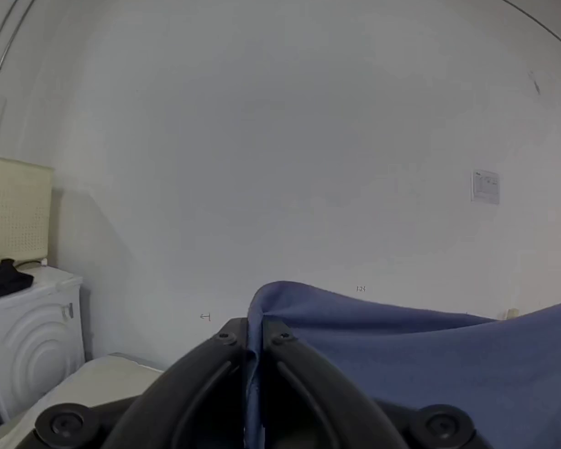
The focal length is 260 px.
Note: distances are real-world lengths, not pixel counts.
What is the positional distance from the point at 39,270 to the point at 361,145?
157.7 centimetres

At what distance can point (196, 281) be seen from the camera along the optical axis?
1.071 m

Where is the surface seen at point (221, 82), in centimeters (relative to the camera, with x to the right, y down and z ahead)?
(-26.7, -65.8, 106.1)

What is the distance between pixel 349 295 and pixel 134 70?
153.9cm

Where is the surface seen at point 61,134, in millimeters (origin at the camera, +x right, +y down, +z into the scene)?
(-1233, -495, 1052)

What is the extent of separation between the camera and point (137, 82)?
1054mm

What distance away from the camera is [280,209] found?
42.16 inches

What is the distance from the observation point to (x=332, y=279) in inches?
42.34

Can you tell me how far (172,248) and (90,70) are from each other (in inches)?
46.43

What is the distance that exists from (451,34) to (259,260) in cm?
168.7

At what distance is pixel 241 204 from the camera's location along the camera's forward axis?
1.069m

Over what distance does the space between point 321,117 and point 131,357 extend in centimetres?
149.1

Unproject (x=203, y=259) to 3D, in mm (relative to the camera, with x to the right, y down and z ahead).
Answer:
(-328, 152, 1070)

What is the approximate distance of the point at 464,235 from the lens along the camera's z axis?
1.082 meters

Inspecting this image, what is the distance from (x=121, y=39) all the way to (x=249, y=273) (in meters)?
1.500

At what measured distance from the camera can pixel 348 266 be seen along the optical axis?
1075 millimetres

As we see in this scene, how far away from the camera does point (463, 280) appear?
108.4 cm

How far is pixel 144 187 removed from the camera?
3.486 feet
